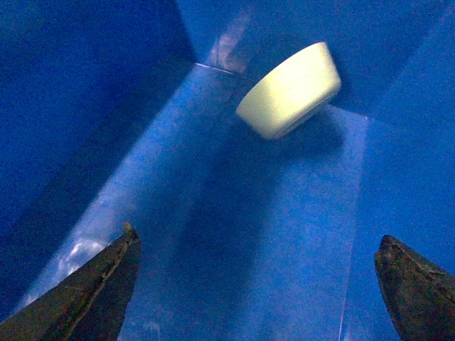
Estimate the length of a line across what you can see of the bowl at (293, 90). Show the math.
Actual span: about 10.6 cm
Edges: (249, 125), (332, 61)
Span in the image = sqrt((332 - 249)^2 + (125 - 61)^2) = 105 px
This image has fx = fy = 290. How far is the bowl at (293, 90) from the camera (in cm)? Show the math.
Depth = focal length * actual span / span in the image = 290 * 10.6 / 105 = 29.3 cm
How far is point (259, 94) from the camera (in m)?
0.280
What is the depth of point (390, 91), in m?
0.318
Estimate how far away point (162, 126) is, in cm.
33.6
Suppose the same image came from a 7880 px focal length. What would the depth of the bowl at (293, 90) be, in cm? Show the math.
Depth = focal length * actual span / span in the image = 7880 * 10.6 / 105 = 795.5 cm
